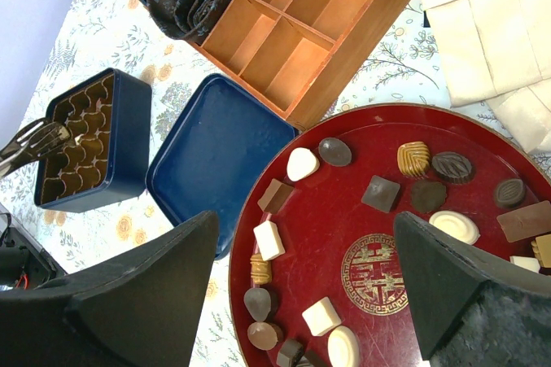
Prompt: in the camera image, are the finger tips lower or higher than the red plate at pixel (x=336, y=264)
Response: In the camera image, the finger tips appear higher than the red plate at pixel (x=336, y=264).

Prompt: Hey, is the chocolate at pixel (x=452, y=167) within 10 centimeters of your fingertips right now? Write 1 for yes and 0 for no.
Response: 0

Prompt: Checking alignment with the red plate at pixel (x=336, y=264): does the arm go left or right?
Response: It's right for the red plate at pixel (x=336, y=264).

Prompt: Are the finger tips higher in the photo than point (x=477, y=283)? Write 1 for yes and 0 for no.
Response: 1.

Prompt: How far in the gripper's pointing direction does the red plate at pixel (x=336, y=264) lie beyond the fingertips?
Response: Looks like 66 millimeters.

